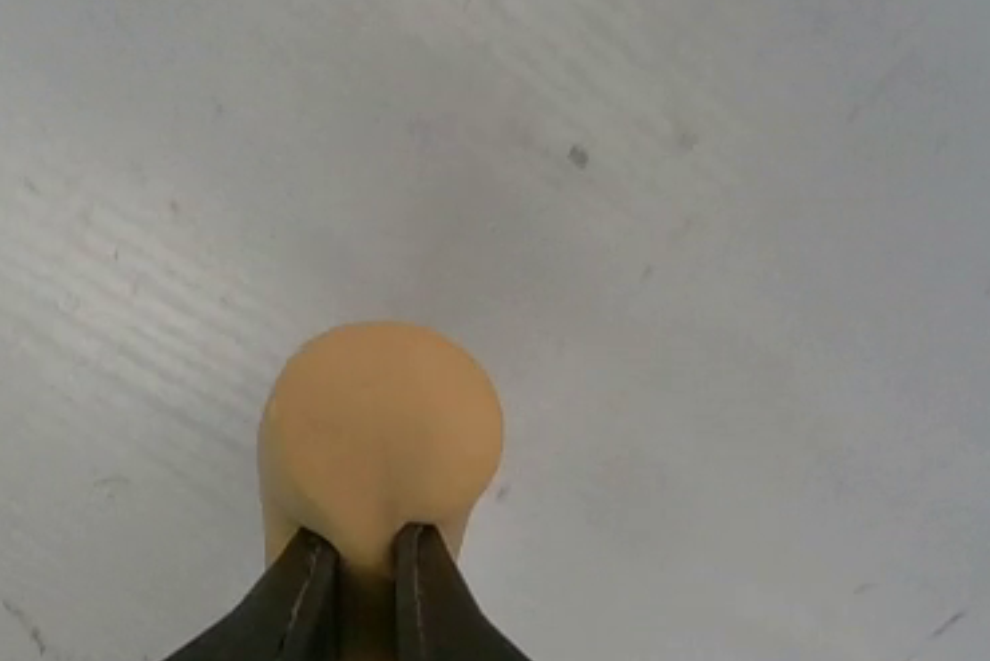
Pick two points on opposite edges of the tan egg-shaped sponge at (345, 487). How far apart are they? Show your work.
Physical size ≈ 2.9 cm
Edges: (256, 444), (461, 543)
Apparent size = √((461 − 256)² + (543 − 444)²) = 228 px
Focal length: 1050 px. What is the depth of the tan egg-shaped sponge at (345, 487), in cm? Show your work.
Distance from the camera = focal length × physical size / apparent size = 1050 × 2.9 / 228 = 13.4 cm
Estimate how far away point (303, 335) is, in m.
0.22
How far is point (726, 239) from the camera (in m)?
0.22
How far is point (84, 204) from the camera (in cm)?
21.2
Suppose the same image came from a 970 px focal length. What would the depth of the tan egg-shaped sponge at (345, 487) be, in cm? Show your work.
Distance from the camera = focal length × physical size / apparent size = 970 × 2.9 / 228 = 12.3 cm
